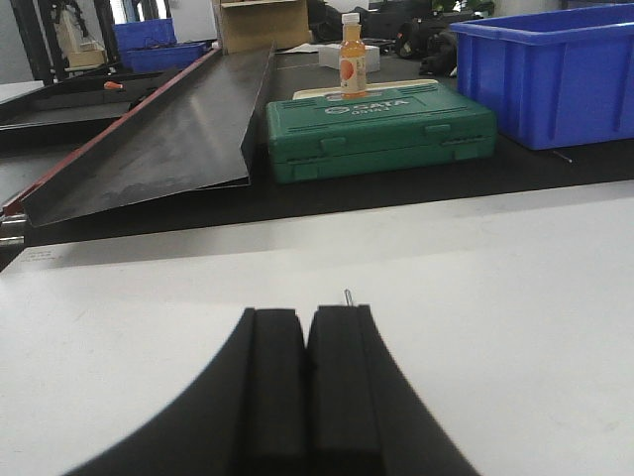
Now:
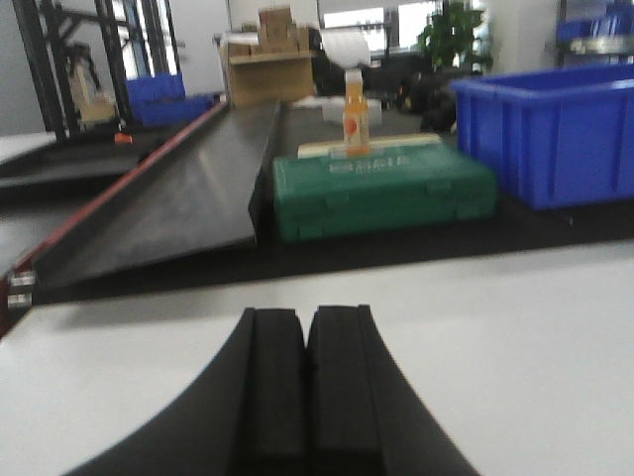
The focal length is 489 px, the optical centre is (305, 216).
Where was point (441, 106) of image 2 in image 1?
[441, 50]
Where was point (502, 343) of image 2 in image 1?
[497, 279]
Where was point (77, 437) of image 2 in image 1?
[74, 369]
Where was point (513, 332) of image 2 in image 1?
[508, 269]
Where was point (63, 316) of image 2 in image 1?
[57, 255]
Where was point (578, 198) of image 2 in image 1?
[578, 140]
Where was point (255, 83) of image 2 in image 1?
[248, 28]
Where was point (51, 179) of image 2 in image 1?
[39, 126]
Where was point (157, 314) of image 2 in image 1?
[151, 254]
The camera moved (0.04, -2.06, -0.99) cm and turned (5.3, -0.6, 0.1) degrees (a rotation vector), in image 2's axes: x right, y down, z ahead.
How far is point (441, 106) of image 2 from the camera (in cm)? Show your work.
Match in image 1: (441, 50)
Lens distortion: small
Corrected for the turn = (441, 50) rotated by (-5.3, 0.6, -0.1) degrees = (443, 98)
Disparity in y = 98 - 106 = -8 px, too small to triangulate
Depth by eye ~ 152.9 cm
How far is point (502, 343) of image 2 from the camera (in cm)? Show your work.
Match in image 1: (497, 279)
Lens distortion: small
Corrected for the turn = (497, 279) rotated by (-5.3, 0.6, -0.1) degrees = (506, 326)
Disparity in y = 326 - 343 = -17 px
Pixels from centre = 326 - 216 = 110 px
Depth = (focal length * move down - pixels from centre * move ahead) / disparity = (489 * (-2.06) - 110 * (-0.99)) / (-17) = (-1007.34 - (-108.9)) / (-17) = -898.44 / (-17) = 52.8 cm
